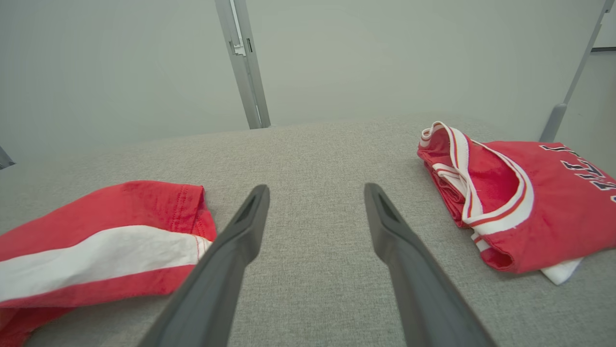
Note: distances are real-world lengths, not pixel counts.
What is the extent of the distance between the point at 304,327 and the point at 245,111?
2.293 ft

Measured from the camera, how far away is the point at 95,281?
0.519ft

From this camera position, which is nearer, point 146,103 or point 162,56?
point 162,56

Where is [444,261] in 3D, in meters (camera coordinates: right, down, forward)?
(0.111, 0.072, 0.193)

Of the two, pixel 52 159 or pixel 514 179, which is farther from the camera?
pixel 52 159

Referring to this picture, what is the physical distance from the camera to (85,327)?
0.18m

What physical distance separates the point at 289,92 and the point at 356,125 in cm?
37.5

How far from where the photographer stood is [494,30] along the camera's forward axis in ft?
2.08

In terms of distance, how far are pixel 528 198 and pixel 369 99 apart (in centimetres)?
60.2

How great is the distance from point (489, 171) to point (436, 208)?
6.4 cm

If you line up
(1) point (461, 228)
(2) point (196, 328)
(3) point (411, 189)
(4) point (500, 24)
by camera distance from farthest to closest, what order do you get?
(4) point (500, 24)
(3) point (411, 189)
(1) point (461, 228)
(2) point (196, 328)

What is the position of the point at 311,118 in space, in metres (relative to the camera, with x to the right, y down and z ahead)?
(0.010, -0.178, 0.780)

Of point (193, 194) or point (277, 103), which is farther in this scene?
point (277, 103)

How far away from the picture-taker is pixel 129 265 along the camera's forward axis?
6.81 inches

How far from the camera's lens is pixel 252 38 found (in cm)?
65.1

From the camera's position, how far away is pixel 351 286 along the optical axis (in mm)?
184

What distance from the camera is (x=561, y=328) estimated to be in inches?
5.82

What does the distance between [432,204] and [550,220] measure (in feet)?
0.30

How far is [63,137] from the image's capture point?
2.650ft

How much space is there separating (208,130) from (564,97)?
1.17 meters

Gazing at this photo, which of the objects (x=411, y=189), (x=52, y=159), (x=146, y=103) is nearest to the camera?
(x=411, y=189)

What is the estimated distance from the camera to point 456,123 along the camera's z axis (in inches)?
16.20

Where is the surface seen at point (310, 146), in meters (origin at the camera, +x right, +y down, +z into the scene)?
(0.004, -0.041, 0.364)
